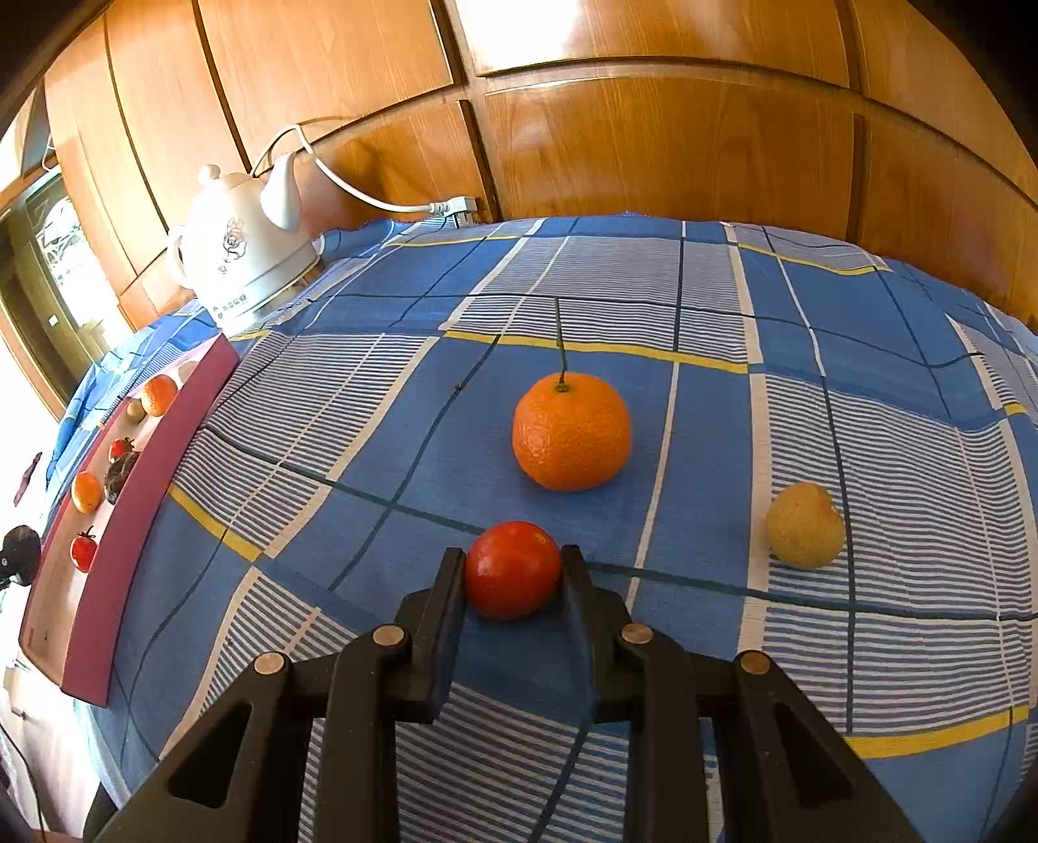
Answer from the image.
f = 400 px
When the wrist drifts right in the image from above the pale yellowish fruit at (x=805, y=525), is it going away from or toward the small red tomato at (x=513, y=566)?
Away from.
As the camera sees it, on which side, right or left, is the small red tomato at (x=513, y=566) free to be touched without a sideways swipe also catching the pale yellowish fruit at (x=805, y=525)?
Left.
